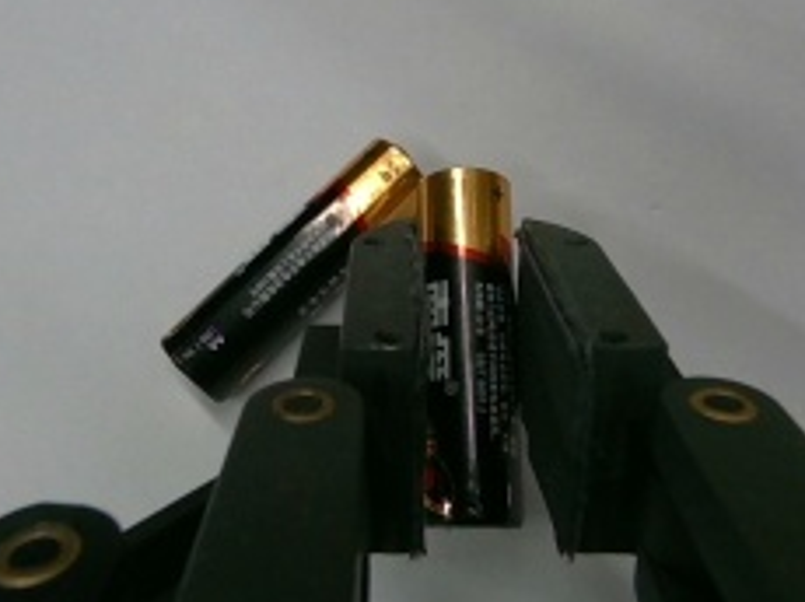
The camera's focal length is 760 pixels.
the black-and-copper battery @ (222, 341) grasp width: 1.3 cm
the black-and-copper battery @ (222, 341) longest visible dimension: 4.9 cm
